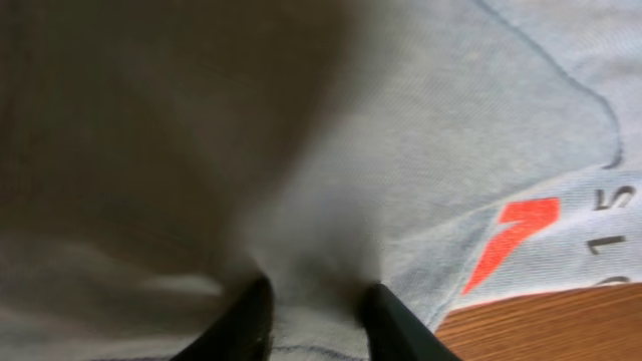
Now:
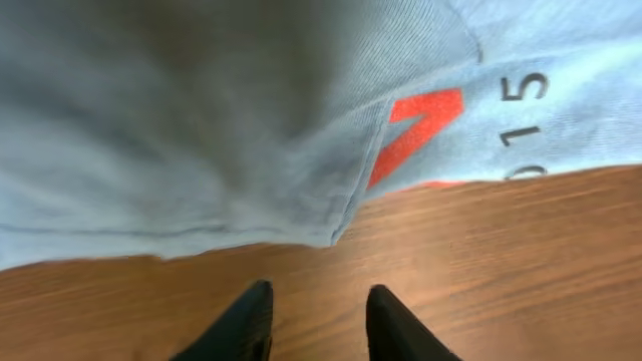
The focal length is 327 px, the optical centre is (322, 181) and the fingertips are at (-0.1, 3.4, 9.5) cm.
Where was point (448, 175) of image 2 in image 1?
[540, 284]
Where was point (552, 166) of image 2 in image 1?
[637, 277]
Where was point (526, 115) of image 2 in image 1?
[611, 224]
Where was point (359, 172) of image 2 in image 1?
[456, 281]
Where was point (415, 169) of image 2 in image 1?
[506, 277]
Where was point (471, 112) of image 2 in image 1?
[564, 221]
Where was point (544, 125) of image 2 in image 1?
[629, 235]
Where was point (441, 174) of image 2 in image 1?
[533, 283]
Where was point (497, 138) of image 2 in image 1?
[584, 245]
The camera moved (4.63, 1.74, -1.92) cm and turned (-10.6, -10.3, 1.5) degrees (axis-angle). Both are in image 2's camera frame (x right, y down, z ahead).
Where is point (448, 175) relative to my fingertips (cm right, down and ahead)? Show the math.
In image 1: (540, 284)
Lens distortion: small
Without the rotation = (540, 284) rotated by (10.6, 10.3, -1.5) degrees = (628, 224)
Disparity in x = 628 - 448 = 180 px
Pixels from centre = 628 - 322 = 306 px
Depth = (focal length * move right - pixels from centre * move ahead) / disparity = (327 * 4.63 - 306 * (-1.92)) / 180 = (1514.01 - (-587.52)) / 180 = 2101.53 / 180 = 11.7 cm
Right of the camera = (x - centre x) * depth / focal length = (448 - 322) * 11.7 / 327 = 4.5 cm
Down from the camera = (y - centre y) * depth / focal length = (175 - 181) * 11.7 / 327 = -0.2 cm
From the fingertips = (right, down, depth) - fingertips = (4.5, -0.2, 11.7) - (-0.1, 3.4, 9.5) = (4.6, -3.6, 2.2) cm
Between the fingers? no
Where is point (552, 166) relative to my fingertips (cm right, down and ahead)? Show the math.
In image 1: (637, 277)
Lens distortion: small
Without the rotation = (637, 277) rotated by (10.6, 10.3, -1.5) degrees = (761, 217)
Disparity in x = 761 - 552 = 209 px
Pixels from centre = 761 - 322 = 439 px
Depth = (focal length * move right - pixels from centre * move ahead) / disparity = (327 * 4.63 - 439 * (-1.92)) / 209 = (1514.01 - (-842.88)) / 209 = 2356.89 / 209 = 11.3 cm
Right of the camera = (x - centre x) * depth / focal length = (552 - 322) * 11.3 / 327 = 7.9 cm
Down from the camera = (y - centre y) * depth / focal length = (166 - 181) * 11.3 / 327 = -0.5 cm
From the fingertips = (right, down, depth) - fingertips = (7.9, -0.5, 11.3) - (-0.1, 3.4, 9.5) = (8.0, -3.9, 1.8) cm
Between the fingers? no
